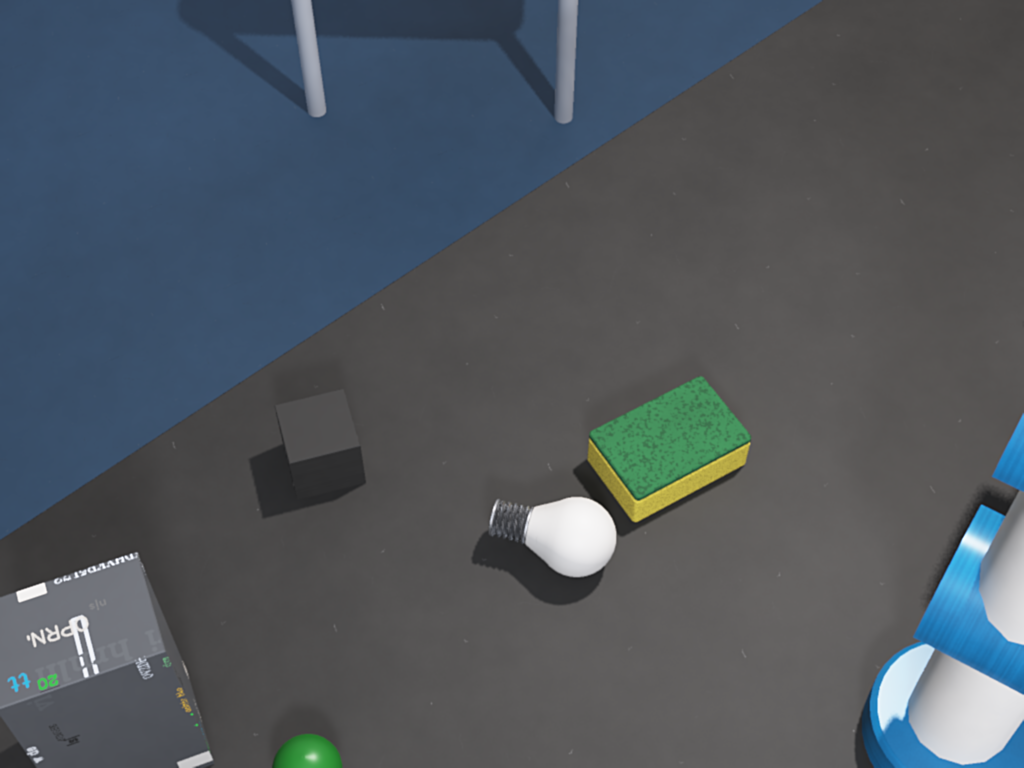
How far is the sponge at [668, 448] from the surface at [306, 270], in cm?
around 120.8cm

What depth does the camera see the bulb at [560, 533] at, in cm?
around 98.6cm

Which one's nearer, the surface at [275, 341] or the sponge at [668, 448]?
the sponge at [668, 448]

